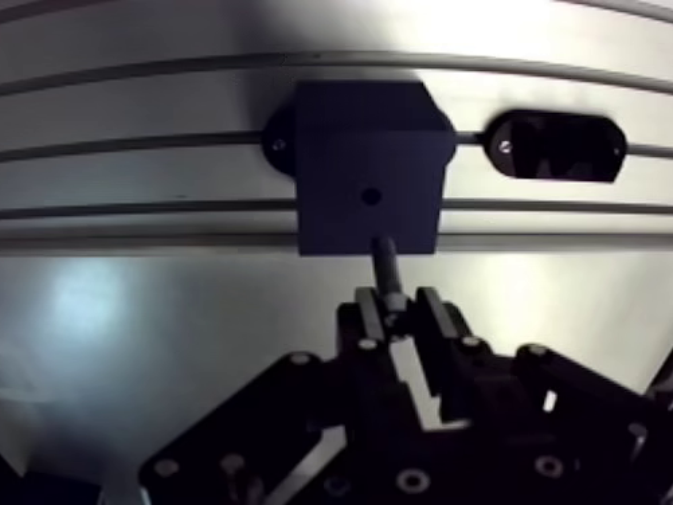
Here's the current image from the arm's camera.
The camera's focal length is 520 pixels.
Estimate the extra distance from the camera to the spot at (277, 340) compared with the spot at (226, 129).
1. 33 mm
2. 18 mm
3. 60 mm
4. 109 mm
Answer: 4
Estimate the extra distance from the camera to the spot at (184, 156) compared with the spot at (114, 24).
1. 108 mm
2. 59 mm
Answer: 2
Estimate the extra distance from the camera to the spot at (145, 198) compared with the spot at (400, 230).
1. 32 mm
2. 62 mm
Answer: 2
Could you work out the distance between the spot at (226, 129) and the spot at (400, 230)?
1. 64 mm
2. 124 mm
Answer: 2
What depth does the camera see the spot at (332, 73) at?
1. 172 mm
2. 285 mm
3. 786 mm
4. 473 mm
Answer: 2
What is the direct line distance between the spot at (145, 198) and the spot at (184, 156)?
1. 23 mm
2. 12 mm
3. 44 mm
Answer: 3
